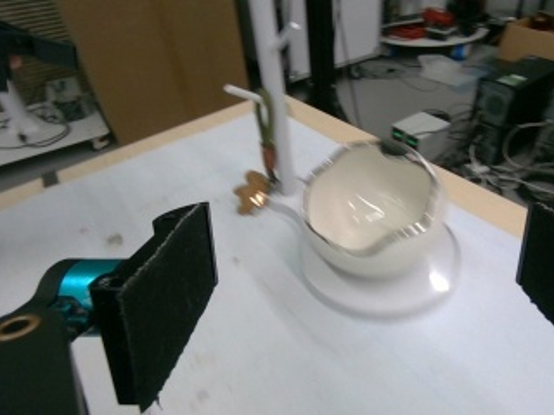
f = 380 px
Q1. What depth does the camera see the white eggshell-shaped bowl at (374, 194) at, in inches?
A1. ~15.0 in

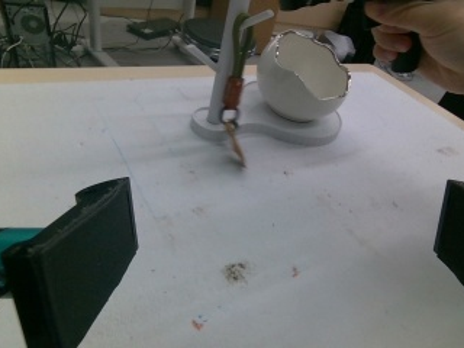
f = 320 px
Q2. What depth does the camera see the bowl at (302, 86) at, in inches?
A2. ~15.9 in

